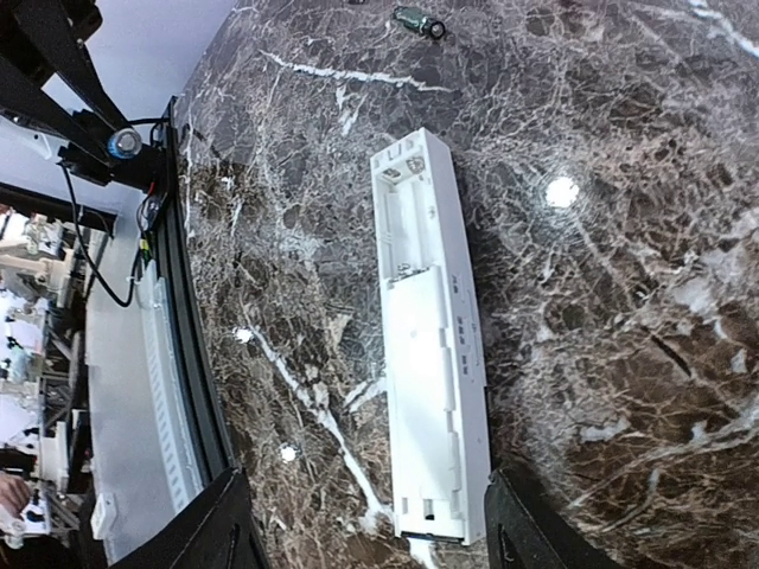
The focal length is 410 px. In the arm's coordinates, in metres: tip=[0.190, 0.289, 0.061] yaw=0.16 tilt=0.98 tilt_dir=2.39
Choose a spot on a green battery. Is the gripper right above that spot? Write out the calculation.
Green battery: pixel (412, 18)
Spot straight below the gripper: (439, 473)
Error right in the image ≈ -0.009 m
Error up in the image ≈ 0.218 m
Image right, in the arm's axes = (cos(yaw), sin(yaw)) = (cos(0.16), sin(0.16)) = (0.987, 0.159)
Image up, in the arm's axes = (-sin(yaw), cos(yaw)) = (-0.159, 0.987)
Move = error right × image right + error up × image up = -0.009 × (0.987, 0.159) + 0.218 × (-0.159, 0.987) = (-0.044, 0.214) m
Target = tip + move = (0.190, 0.289) + (-0.044, 0.214) = (0.146, 0.503) m
Length of the move = √((-0.044)² + 0.214²) = 0.218 m
Lined up (within 0.02 m)? 0.218 ≥ 0.02, so no
